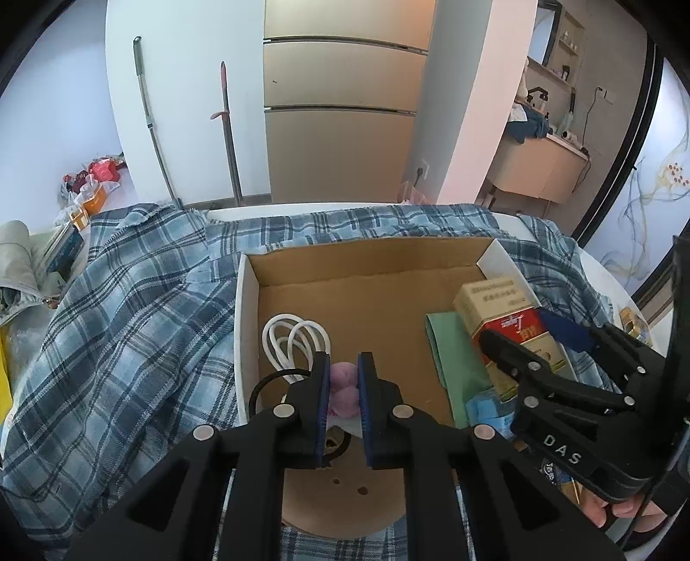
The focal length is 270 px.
Along the camera's viewing axis, the green cloth at (x=453, y=358) is 187mm out.
The photo places the soft pink-and-white plush toy at (x=342, y=395) at a depth of 109mm.
The depth at the blue plaid cloth at (x=129, y=311) is 165mm.
From the camera's viewpoint, the farther of the surface at (x=539, y=165) and the cardboard box at (x=370, y=263) is the surface at (x=539, y=165).
The surface at (x=233, y=109) lies at roughly 1009mm from the camera.
Along the camera's viewing axis, the surface at (x=396, y=473) is 105mm out.
As far as I can tell, the surface at (x=555, y=390) is 90mm from the camera.
